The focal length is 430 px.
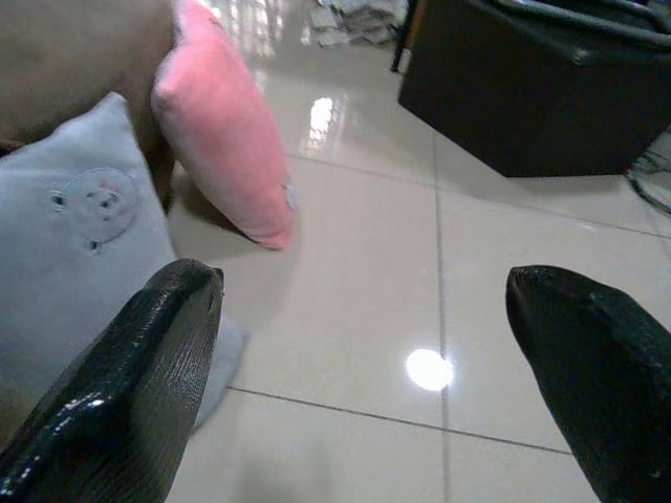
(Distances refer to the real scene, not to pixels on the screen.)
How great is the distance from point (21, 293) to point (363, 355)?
18.86 inches

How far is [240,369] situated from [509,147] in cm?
75.6

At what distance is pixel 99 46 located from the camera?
47.1cm

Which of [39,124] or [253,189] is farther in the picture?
[253,189]

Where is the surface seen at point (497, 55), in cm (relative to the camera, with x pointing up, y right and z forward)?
(41.0, 34.4, 89.1)

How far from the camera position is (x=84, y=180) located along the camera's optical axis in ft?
1.256

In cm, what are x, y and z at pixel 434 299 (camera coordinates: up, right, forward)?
(-9.2, 18.4, 78.2)

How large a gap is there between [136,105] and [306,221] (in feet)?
1.300

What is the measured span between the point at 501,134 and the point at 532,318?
0.979m

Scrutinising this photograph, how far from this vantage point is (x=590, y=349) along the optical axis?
72 millimetres

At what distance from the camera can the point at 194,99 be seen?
535 millimetres

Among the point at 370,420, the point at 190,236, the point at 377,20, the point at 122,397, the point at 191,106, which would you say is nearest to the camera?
the point at 122,397

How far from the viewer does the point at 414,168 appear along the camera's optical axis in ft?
3.241

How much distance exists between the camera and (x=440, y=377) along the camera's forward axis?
68.9 centimetres

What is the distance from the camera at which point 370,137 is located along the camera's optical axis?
1.038m

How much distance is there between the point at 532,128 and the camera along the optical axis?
2.975 ft

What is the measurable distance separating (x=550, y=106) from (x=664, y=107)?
29.1cm

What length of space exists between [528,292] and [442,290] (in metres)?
0.724

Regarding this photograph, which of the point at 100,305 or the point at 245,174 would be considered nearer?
the point at 100,305

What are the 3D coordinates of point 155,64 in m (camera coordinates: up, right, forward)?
(0.242, -0.234, 0.554)

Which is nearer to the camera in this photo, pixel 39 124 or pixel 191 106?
pixel 39 124

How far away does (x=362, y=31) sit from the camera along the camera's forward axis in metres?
1.346

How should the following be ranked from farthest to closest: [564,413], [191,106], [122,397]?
[191,106] → [564,413] → [122,397]
